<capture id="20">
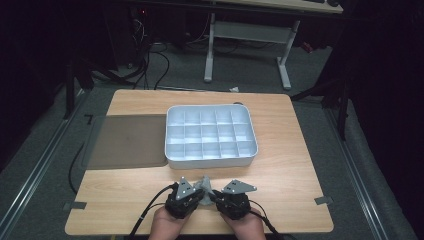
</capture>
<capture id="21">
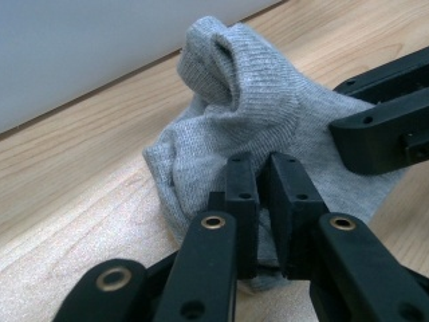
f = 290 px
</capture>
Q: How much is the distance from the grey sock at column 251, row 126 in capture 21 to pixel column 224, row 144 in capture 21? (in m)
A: About 0.01 m
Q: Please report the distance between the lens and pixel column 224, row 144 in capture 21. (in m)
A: About 0.09 m
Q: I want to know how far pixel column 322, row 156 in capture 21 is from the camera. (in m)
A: About 0.09 m
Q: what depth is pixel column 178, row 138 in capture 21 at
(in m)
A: About 0.09 m
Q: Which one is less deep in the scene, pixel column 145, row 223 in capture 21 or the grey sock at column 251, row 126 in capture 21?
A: The grey sock at column 251, row 126 in capture 21
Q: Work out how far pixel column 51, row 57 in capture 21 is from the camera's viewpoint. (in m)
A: About 0.12 m
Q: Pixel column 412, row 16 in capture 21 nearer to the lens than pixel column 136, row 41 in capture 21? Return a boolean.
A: False
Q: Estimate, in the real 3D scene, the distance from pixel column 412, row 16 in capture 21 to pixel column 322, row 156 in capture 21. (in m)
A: About 0.23 m
